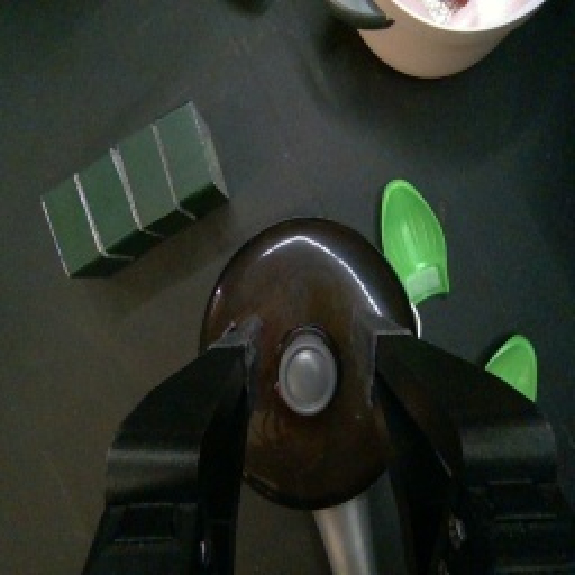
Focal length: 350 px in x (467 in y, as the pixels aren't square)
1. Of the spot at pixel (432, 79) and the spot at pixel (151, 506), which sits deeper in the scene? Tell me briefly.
The spot at pixel (432, 79), by depth.
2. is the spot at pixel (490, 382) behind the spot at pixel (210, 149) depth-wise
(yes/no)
no
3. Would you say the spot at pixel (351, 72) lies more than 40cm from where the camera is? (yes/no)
no
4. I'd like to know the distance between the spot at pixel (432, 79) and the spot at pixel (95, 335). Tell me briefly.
Roughly 23.5cm.
